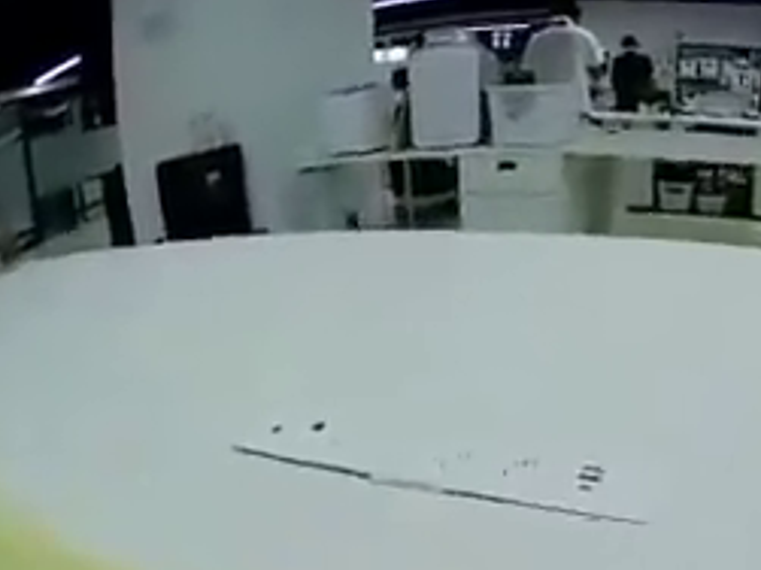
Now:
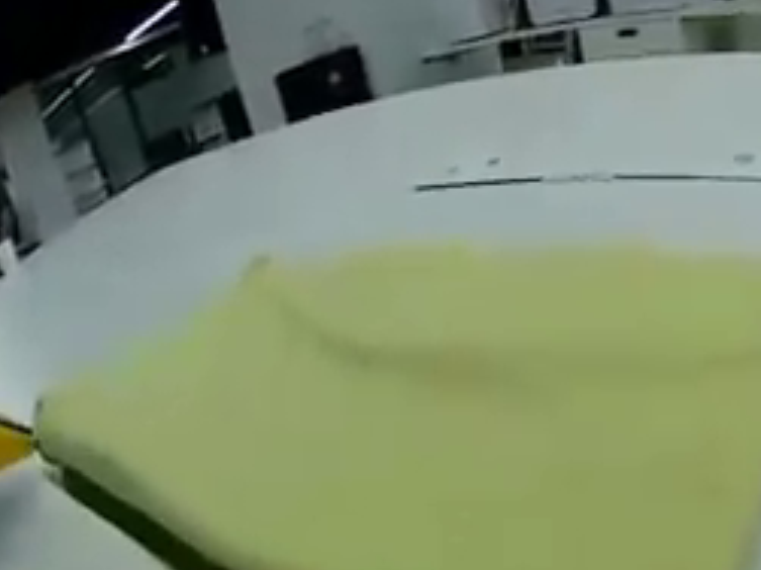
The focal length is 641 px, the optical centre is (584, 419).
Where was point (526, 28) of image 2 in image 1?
[407, 150]
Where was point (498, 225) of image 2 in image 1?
[311, 561]
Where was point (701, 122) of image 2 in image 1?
[555, 383]
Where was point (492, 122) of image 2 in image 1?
[336, 327]
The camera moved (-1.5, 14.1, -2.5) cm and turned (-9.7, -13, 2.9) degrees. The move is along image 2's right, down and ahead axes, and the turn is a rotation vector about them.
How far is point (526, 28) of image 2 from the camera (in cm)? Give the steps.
Match in image 1: (407, 150)
Lens distortion: too large to triangulate
Depth ≈ 215.3 cm
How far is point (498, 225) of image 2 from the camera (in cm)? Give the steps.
Match in image 1: (311, 561)
Lens distortion: too large to triangulate
Depth ≈ 36.9 cm
